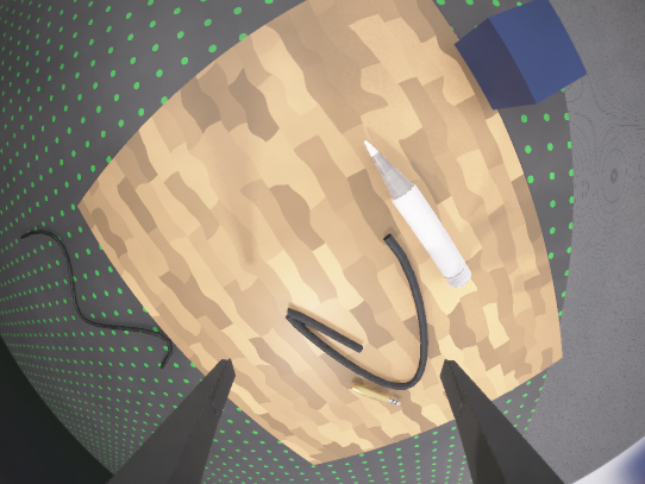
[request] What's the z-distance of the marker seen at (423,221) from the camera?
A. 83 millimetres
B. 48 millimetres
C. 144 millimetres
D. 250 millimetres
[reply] C. 144 millimetres
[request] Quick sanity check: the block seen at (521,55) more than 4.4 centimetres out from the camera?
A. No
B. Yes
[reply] B. Yes
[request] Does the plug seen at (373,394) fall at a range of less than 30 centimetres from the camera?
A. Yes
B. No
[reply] A. Yes
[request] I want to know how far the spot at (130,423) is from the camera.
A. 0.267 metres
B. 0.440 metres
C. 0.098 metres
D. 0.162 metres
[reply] A. 0.267 metres
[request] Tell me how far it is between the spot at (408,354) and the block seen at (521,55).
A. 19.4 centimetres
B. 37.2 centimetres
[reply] A. 19.4 centimetres
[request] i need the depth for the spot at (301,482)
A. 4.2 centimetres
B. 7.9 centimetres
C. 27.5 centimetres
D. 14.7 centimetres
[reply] C. 27.5 centimetres
